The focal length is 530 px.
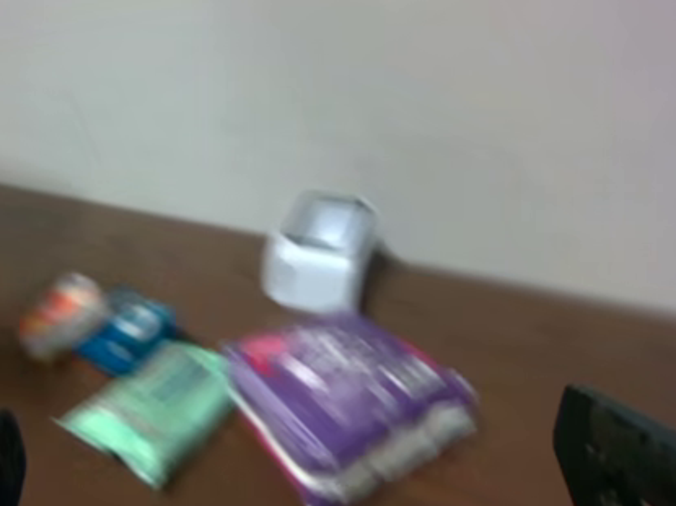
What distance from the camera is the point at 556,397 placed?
1.423 feet

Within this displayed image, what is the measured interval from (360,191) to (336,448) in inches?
15.10

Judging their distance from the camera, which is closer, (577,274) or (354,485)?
(354,485)

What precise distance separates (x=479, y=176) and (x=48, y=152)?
640mm

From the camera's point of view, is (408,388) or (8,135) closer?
(408,388)

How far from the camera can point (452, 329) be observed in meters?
0.52

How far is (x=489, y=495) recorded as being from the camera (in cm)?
33.8

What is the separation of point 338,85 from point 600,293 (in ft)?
1.17

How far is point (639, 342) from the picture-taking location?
51.5 cm

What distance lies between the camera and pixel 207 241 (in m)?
0.67

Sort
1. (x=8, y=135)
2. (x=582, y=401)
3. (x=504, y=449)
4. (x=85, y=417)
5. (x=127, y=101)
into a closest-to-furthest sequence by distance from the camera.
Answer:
(x=582, y=401) → (x=85, y=417) → (x=504, y=449) → (x=127, y=101) → (x=8, y=135)

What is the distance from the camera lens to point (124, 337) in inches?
15.09

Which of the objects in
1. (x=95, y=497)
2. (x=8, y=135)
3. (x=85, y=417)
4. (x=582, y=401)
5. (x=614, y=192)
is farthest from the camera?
(x=8, y=135)

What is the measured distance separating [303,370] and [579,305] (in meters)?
0.36

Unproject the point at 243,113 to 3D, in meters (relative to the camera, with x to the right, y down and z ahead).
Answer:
(-0.118, -0.173, 0.644)

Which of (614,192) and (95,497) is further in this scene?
(614,192)

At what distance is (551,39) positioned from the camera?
51.4 centimetres

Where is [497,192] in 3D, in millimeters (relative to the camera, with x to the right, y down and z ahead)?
(166, -64, 582)

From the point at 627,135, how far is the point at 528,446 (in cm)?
31.4

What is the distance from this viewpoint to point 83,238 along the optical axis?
0.66m

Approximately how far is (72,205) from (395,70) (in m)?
0.52

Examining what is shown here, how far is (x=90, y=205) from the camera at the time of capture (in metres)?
0.78

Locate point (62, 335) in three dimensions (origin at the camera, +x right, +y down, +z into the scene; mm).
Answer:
(-232, 70, 420)
